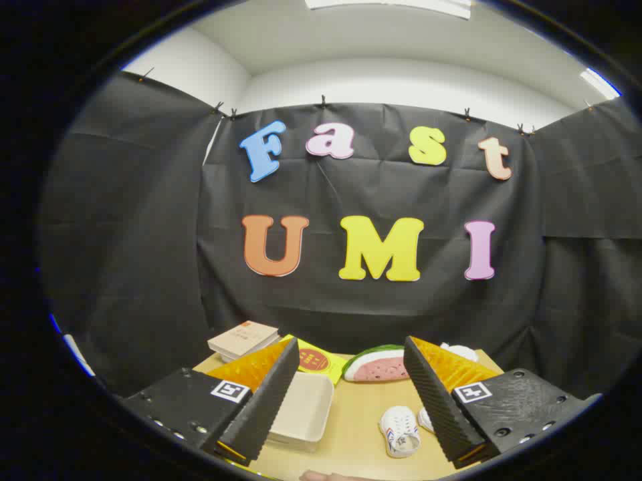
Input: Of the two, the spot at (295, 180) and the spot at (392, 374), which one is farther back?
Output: The spot at (295, 180).
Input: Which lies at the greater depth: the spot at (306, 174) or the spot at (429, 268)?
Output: The spot at (306, 174).
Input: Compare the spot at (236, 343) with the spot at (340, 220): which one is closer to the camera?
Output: The spot at (236, 343).
